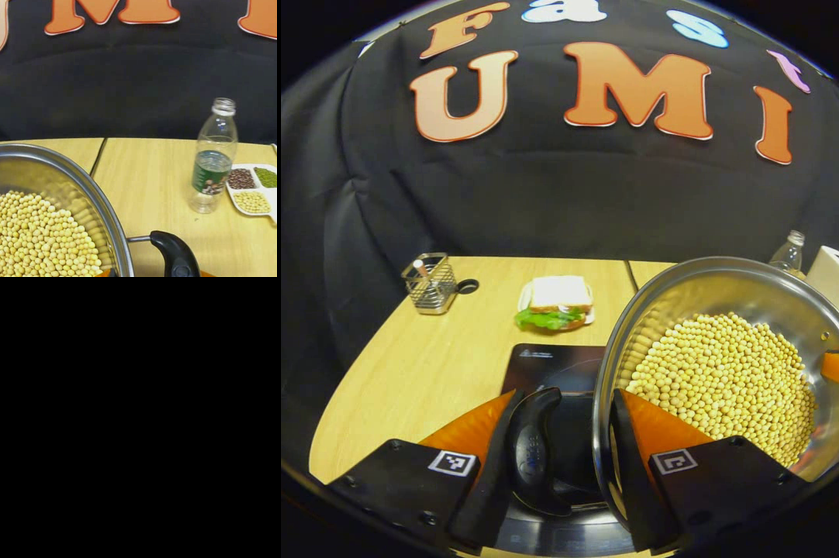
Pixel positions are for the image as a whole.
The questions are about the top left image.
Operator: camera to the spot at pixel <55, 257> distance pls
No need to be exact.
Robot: 6 in
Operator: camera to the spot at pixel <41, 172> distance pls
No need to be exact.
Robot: 7 in
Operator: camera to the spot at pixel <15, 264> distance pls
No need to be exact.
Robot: 5 in
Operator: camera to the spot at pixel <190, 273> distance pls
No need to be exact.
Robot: 4 in
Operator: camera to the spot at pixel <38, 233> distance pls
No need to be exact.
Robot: 7 in
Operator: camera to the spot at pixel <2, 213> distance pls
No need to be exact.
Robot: 7 in
